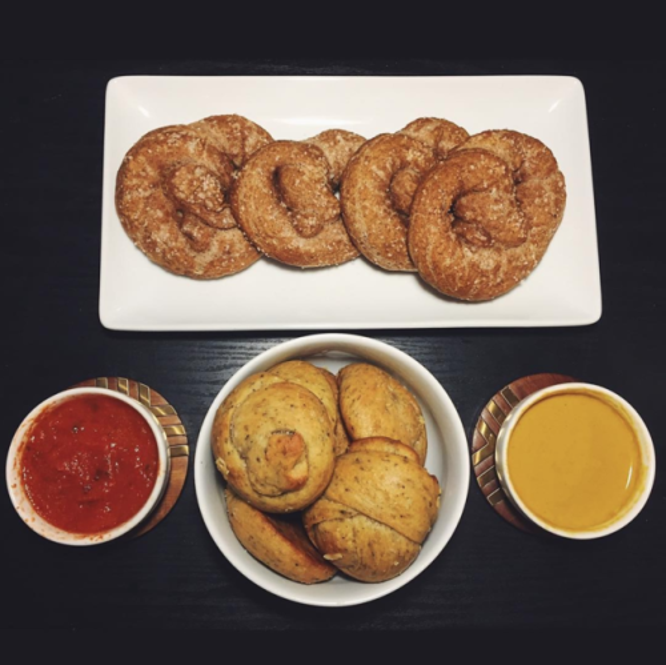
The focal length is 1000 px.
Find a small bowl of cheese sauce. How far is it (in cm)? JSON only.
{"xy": [576, 460], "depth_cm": 58.8}
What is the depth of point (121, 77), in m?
0.62
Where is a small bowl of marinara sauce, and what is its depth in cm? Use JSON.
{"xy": [87, 467], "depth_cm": 57.3}
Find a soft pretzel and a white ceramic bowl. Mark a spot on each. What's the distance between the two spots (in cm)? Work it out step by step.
Soft pretzel: at (486, 215), depth ≈ 59.8 cm
White ceramic bowl: at (437, 463), depth ≈ 57.2 cm
Offset in the image plane ≈ 14.9 cm
Depth offset = 59.8 − 57.2 = 2.6 cm
Distance = √(offset in the image plane² + depth offset²) = √(14.9² + 2.6²) = 15.1 cm
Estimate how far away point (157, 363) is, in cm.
62.6
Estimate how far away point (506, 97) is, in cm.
64.0
